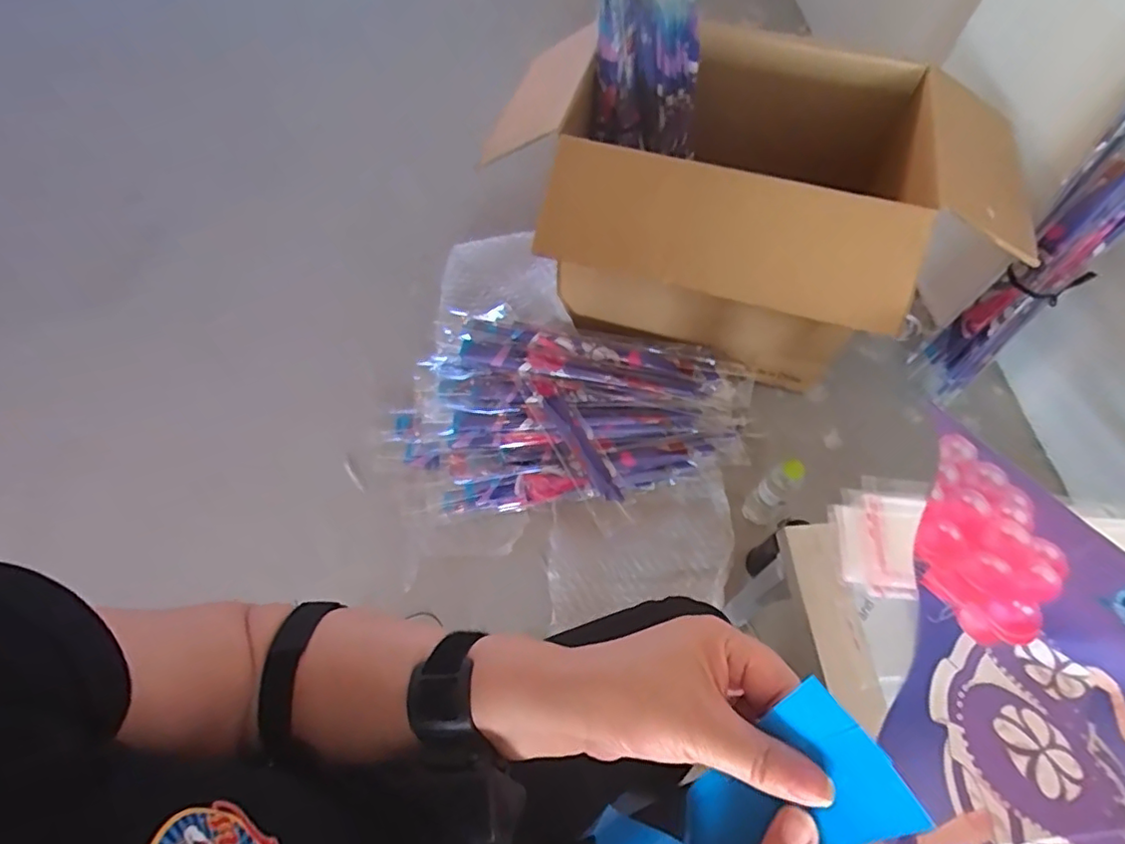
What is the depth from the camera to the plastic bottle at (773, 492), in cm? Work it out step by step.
Opposite edges: (794, 458), (753, 523)
Actual size parallel to the image plane ≈ 14.2 cm
Size in the image = √((794 − 753)² + (523 − 458)²) = 77 px
Focal length ≈ 580 px
Distance from the camera = focal length × actual size / size in the image = 580 × 14.2 / 77 = 107.0 cm
